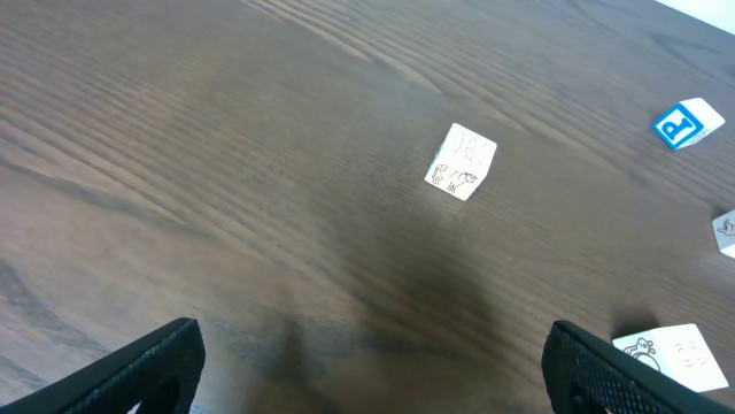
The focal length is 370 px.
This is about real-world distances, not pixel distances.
Question: how far away is the point at (431,112) from the point at (379,99)
Answer: 3.9 centimeters

Question: the point at (587,67) or the point at (98,106) nearer to camera
Answer: the point at (98,106)

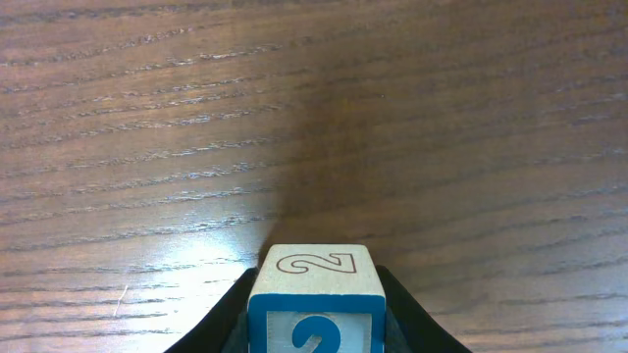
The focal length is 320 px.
Question: how far away is the point at (151,235) from the point at (501,314)
Answer: 11.2 centimeters

Question: the point at (392,296) or the point at (463,185) nearer to camera
Answer: the point at (392,296)

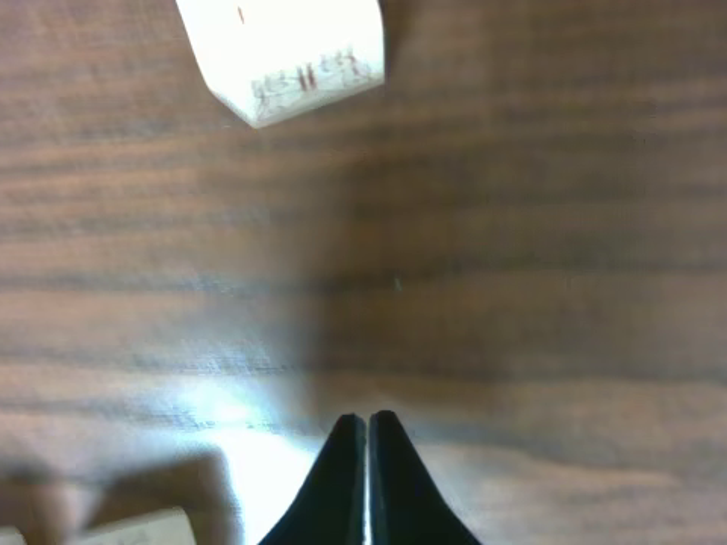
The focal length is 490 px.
Question: how far away is the point at (462,512) from the point at (346,180)
Answer: 8.0 centimeters

